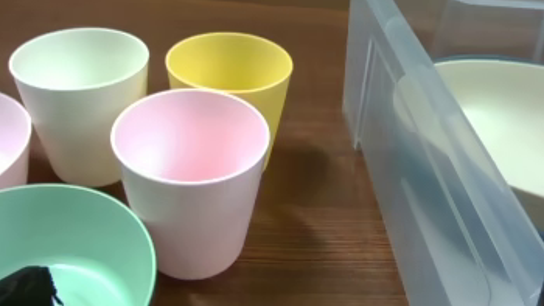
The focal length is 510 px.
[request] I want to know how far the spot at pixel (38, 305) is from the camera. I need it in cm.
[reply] 9.5 cm.
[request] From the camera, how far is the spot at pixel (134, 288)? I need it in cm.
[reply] 25.7 cm.
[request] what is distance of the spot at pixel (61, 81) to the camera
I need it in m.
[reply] 0.325 m.
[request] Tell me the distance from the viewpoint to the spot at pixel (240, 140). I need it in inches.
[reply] 11.0 in.
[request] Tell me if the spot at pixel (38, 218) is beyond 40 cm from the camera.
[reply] Nope.
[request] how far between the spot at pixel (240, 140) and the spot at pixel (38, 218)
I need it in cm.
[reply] 11.1 cm.
